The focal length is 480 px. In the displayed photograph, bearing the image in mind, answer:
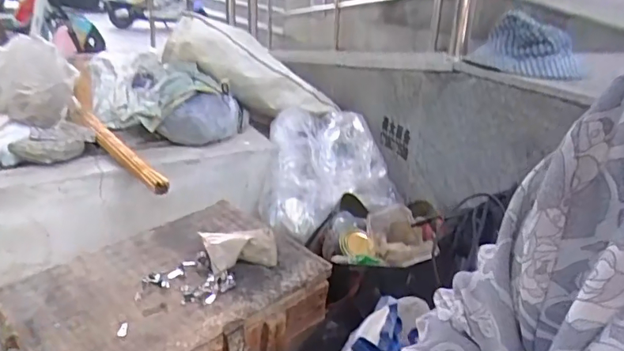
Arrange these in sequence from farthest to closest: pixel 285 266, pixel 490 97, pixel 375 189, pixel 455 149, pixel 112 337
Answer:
pixel 375 189 → pixel 455 149 → pixel 490 97 → pixel 285 266 → pixel 112 337

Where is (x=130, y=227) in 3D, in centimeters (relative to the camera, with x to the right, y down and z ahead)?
(-47.4, 13.5, 125.4)

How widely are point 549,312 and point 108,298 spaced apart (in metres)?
0.736

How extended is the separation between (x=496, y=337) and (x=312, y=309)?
647mm

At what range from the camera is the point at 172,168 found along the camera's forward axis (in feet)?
3.936

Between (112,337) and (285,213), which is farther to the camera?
(285,213)

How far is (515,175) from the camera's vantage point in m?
1.038

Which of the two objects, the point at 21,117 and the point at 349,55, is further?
the point at 349,55

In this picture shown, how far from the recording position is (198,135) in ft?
4.118

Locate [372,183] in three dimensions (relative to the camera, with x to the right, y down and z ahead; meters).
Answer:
(0.162, 0.022, 1.262)

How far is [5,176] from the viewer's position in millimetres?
1101

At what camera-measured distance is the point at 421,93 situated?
1.180m

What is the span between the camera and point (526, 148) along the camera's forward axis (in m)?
1.007

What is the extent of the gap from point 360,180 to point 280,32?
142.1 cm

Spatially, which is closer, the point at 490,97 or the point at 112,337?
the point at 112,337

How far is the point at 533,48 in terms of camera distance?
0.953 m

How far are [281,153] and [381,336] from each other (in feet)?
2.222

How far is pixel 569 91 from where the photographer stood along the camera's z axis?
91.6 cm

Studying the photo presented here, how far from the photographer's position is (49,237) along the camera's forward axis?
3.874 feet

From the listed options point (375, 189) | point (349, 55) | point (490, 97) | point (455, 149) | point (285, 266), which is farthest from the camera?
point (349, 55)

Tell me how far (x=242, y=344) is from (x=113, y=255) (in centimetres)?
31.4

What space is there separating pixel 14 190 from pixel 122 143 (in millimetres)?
251

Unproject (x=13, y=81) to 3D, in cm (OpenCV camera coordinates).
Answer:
(-78.9, -25.1, 128.0)
